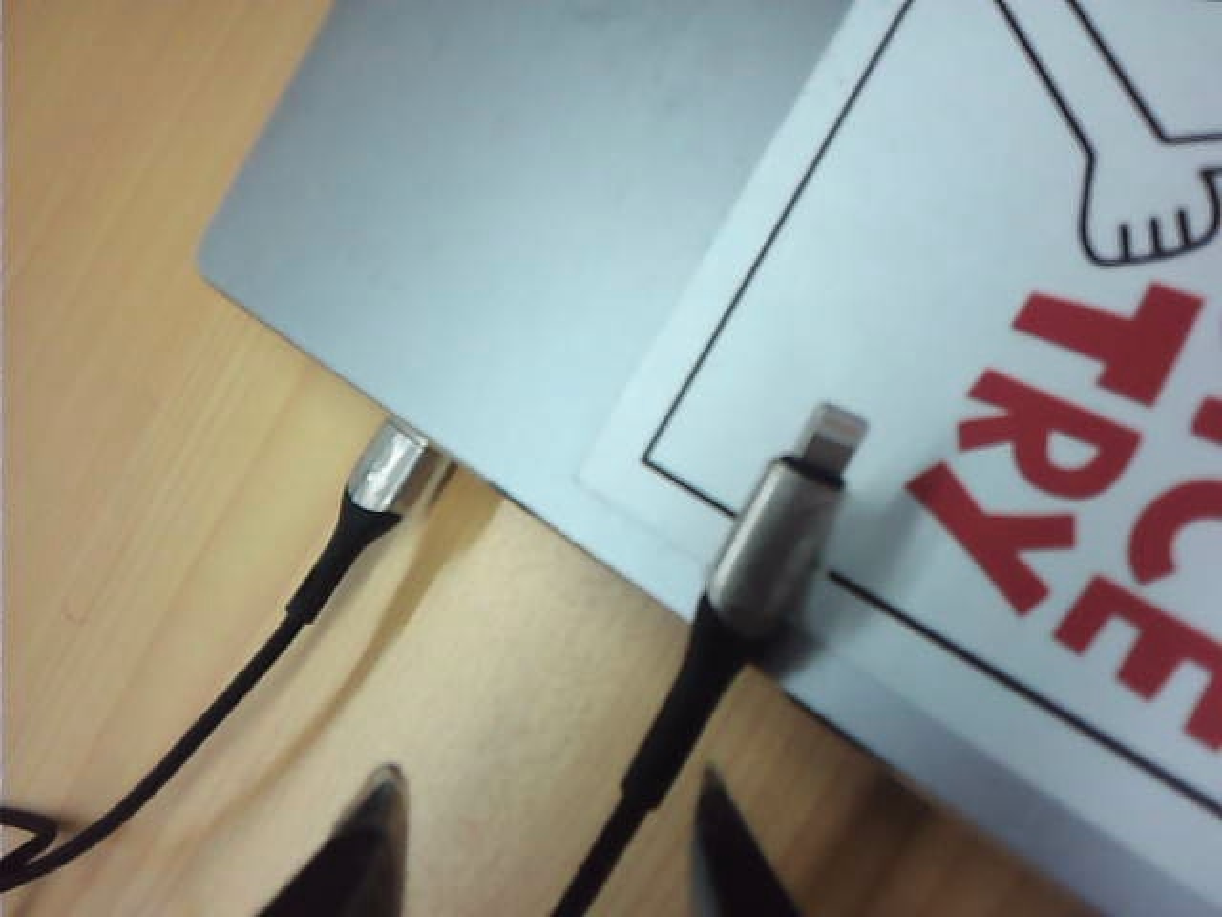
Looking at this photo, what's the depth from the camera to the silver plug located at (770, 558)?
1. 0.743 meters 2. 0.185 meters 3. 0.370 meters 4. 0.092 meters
4

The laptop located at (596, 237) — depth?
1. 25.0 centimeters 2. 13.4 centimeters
2

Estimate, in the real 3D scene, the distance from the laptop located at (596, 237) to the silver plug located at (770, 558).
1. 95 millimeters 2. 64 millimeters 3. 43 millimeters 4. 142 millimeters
2

